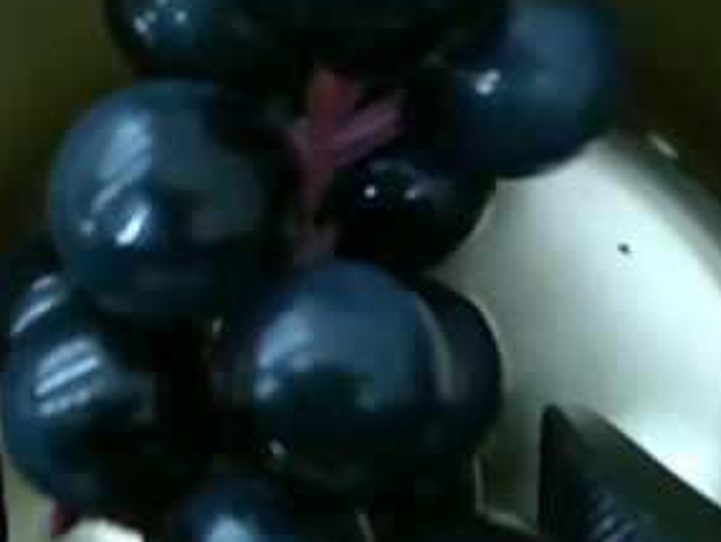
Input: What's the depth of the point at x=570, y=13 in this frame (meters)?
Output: 0.088 meters.
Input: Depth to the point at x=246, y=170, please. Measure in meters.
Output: 0.085 meters.
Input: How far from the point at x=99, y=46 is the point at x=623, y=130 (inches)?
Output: 2.8 inches.
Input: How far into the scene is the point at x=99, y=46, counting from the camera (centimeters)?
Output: 11.4 centimeters.
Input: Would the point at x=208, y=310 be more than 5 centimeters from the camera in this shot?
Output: Yep.
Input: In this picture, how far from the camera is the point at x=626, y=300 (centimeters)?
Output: 13.5 centimeters.
